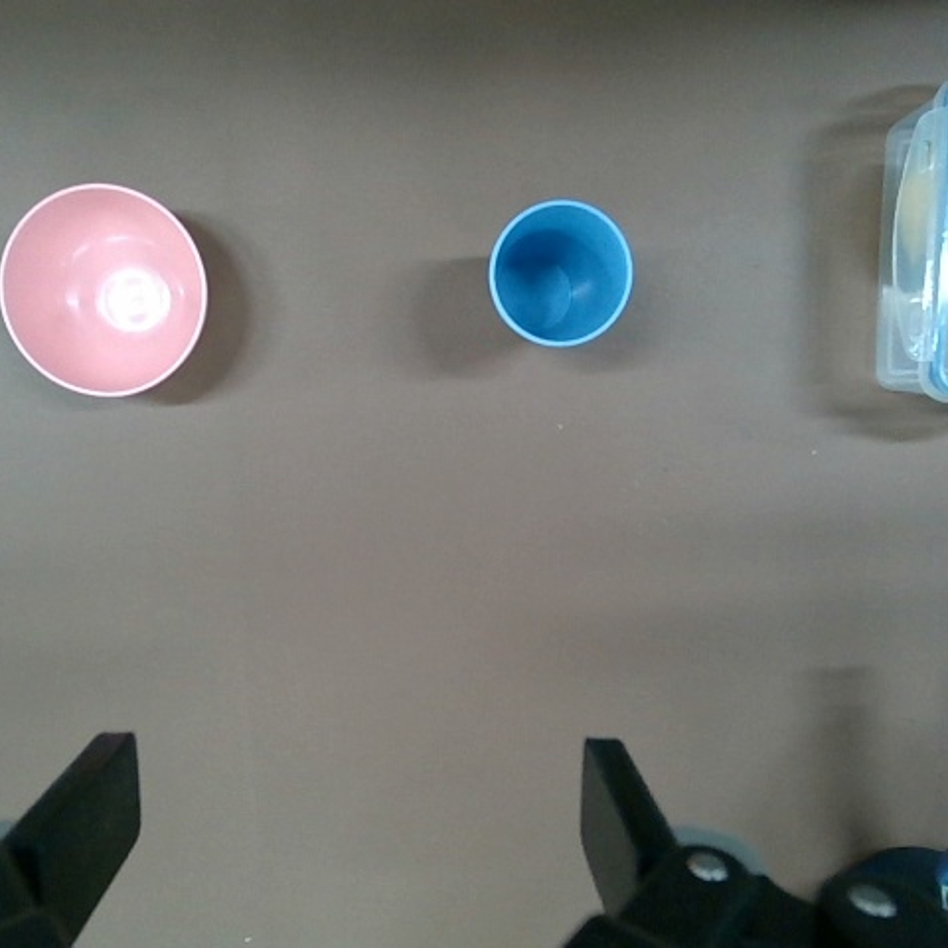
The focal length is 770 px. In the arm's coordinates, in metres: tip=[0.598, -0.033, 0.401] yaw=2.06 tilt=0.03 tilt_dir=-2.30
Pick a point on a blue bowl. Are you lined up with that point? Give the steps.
Blue bowl: pixel (559, 271)
Spot straight below the gripper: (402, 507)
Offset right in the image ≈ 0.113 m
Offset up in the image ≈ 0.167 m
Image right, in the arm's axes = (cos(yaw), sin(yaw)) = (cos(2.06), sin(2.06)) = (-0.470, 0.883)
Image up, in the arm's axes = (-sin(yaw), cos(yaw)) = (-0.883, -0.470)
Move = offset right · image right + offset up · image up = 0.113 · (-0.470, 0.883) + 0.167 · (-0.883, -0.470) = (-0.201, 0.021) m
Target = tip + move = (0.598, -0.033) + (-0.201, 0.021) = (0.397, -0.012) m
Length of the move = √((-0.201)² + 0.021²) = 0.202 m
Lined up (within 0.02 m)? 0.202 ≥ 0.02, so no
